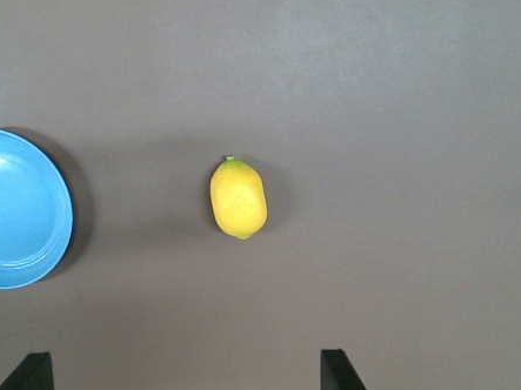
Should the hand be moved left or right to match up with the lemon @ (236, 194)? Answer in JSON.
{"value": "right"}

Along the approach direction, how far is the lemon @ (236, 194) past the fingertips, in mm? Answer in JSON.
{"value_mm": 316}

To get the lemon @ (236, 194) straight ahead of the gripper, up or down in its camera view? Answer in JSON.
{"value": "up"}

